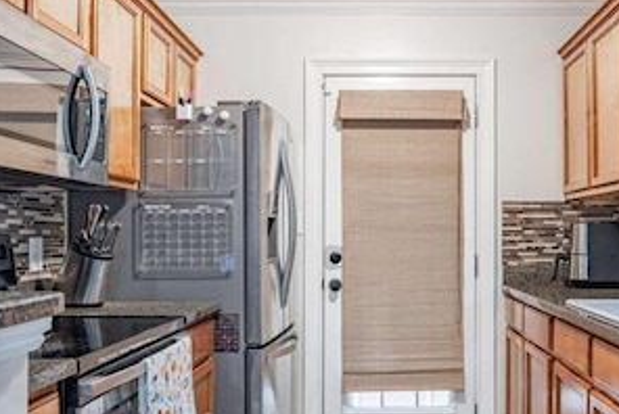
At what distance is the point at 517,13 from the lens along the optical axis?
3.70 m

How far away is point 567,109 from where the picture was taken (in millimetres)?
3477

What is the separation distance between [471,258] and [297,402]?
3.91ft

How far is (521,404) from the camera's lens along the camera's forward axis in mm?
3156

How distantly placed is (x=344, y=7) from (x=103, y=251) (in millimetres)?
1875

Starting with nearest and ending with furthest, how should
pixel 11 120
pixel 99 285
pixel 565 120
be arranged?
pixel 11 120, pixel 99 285, pixel 565 120

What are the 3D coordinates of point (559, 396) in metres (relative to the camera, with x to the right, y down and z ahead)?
(0.93, 0.70, 2.46)

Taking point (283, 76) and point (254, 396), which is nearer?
point (254, 396)

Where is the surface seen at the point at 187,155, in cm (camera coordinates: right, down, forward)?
(-48, -20, 291)

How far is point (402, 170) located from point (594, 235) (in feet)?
3.43

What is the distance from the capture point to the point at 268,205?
9.56ft

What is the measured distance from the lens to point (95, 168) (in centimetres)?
233

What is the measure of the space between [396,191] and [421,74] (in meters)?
0.64

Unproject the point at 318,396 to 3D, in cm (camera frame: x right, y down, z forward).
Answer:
(5, 101, 365)

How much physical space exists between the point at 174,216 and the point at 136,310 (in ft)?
1.62

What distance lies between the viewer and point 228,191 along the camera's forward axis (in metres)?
2.87

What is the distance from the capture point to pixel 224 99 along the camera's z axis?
3851 mm

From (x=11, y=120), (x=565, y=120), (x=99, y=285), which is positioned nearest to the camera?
(x=11, y=120)

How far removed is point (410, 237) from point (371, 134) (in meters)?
0.57

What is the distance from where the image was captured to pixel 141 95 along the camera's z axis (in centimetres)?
291

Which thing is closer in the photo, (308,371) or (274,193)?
(274,193)

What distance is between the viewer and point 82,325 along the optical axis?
2.14 meters

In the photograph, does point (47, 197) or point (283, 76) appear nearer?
point (47, 197)
